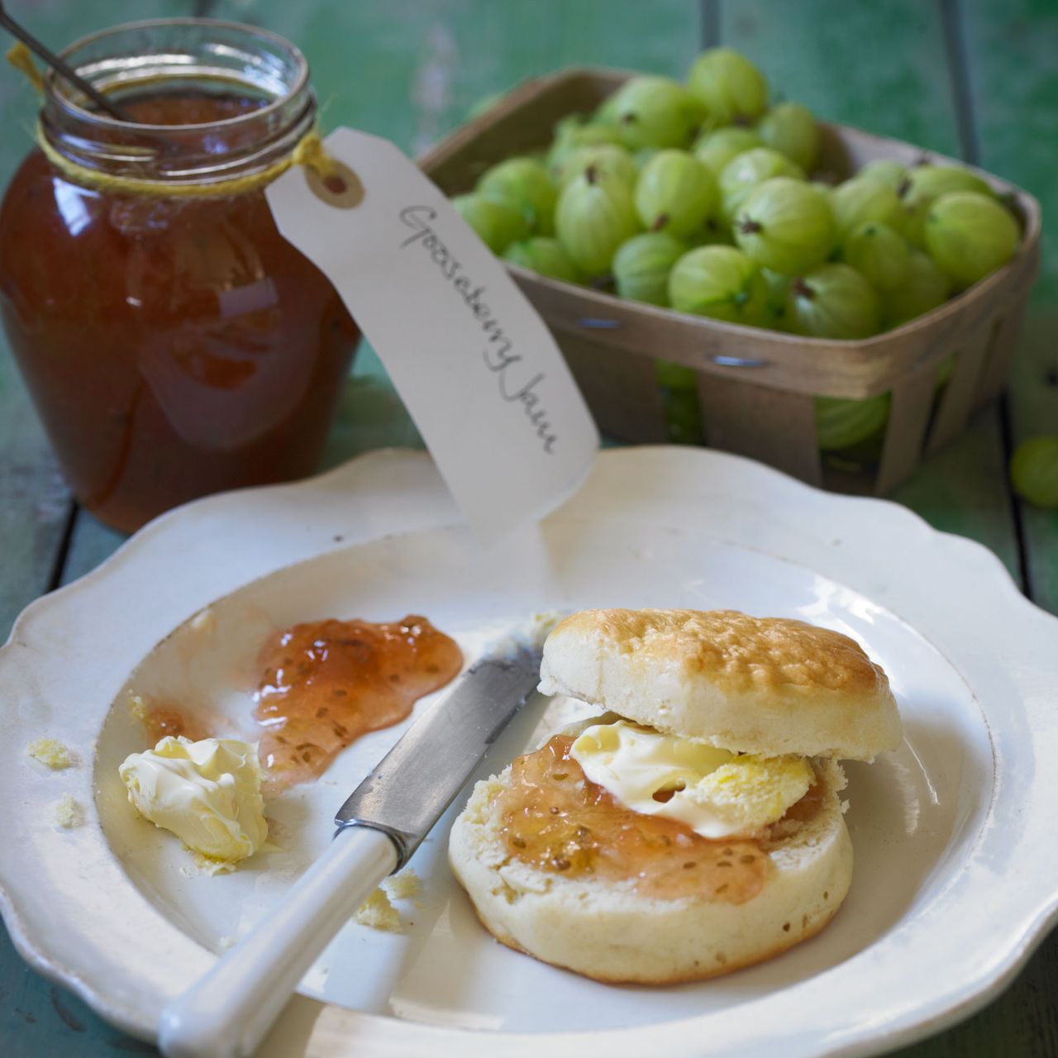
Query: Depth estimate for the butter pat at [691, 780], please. Give it in centimetres. Leave out the unit.
Result: 35.2
Query: Depth estimate for the split scone at [677, 797], please. Give it in centimetres. Leave out the unit.
Result: 34.9
Query: Depth estimate for the wooden berry punnet at [754, 355], please. Give it in centimetres. Leave out the unit.
Result: 45.5
Query: Depth estimate for the green gooseberry at [595, 220], please. Give it in centimetres. Leave out the unit.
Result: 48.1
Query: Depth estimate for the gooseberry pile at [740, 217], please. Give it in centimetres. Leave out the unit.
Result: 46.3
Query: Depth estimate for the spot at pixel [517, 570], please. Give it in centimetres. Leave out the unit.
Result: 44.2
